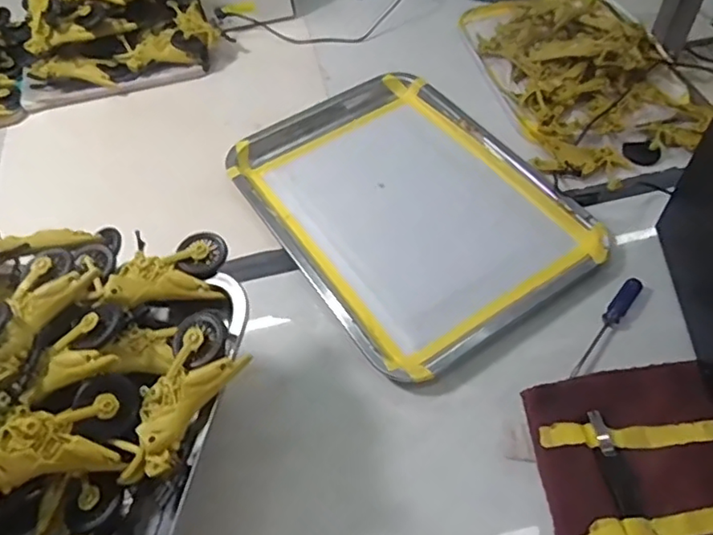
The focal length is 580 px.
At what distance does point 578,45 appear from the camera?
0.67 metres

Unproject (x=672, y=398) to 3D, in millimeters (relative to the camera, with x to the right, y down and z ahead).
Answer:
(252, 105, 461)

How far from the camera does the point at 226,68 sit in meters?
0.76

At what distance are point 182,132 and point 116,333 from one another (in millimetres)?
390

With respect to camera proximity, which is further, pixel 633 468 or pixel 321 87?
pixel 321 87

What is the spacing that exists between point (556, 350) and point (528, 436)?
0.09 m

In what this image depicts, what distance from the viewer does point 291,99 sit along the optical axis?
72.4 centimetres

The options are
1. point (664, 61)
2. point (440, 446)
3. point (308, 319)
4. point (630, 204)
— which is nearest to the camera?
point (440, 446)

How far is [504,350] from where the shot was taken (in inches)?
19.93

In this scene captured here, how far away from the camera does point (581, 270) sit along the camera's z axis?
52.7 cm

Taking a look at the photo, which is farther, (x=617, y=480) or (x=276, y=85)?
(x=276, y=85)

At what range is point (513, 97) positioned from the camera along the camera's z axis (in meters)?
0.68

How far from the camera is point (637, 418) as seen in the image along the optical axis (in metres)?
0.45

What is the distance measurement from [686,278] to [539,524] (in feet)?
0.84

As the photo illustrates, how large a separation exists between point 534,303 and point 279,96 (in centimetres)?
41.7

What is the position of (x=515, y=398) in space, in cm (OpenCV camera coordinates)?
(13.2, 10.8, 47.6)

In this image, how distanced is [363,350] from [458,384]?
0.09 m

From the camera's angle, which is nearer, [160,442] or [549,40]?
[160,442]

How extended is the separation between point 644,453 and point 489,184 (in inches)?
11.80

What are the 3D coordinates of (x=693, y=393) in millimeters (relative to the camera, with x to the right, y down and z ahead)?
(271, 101, 464)

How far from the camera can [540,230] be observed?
1.896 ft

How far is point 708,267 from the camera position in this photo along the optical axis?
0.49m

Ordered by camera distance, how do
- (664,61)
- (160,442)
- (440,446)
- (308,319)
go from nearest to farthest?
(160,442)
(440,446)
(308,319)
(664,61)
